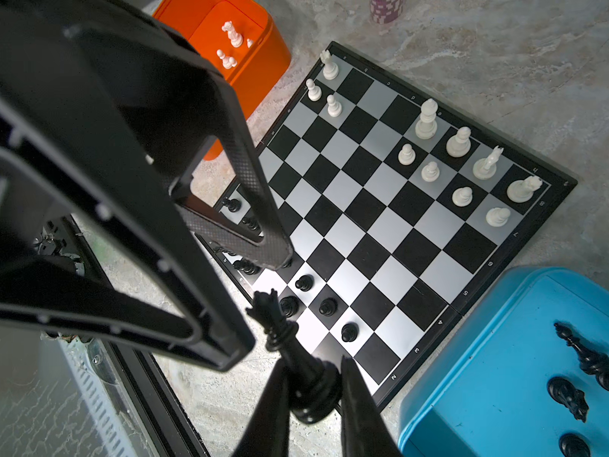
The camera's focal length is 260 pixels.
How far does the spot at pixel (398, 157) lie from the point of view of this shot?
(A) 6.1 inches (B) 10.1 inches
(B) 10.1 inches
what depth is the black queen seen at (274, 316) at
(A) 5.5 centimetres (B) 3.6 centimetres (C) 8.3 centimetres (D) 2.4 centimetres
(C) 8.3 centimetres
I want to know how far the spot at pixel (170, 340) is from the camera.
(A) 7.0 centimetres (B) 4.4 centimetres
(A) 7.0 centimetres
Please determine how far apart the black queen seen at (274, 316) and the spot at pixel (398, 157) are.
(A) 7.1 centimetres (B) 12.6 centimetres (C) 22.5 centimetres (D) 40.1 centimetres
(C) 22.5 centimetres
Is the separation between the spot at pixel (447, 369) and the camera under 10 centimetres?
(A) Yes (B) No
(B) No
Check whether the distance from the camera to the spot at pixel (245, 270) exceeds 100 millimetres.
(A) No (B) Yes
(B) Yes
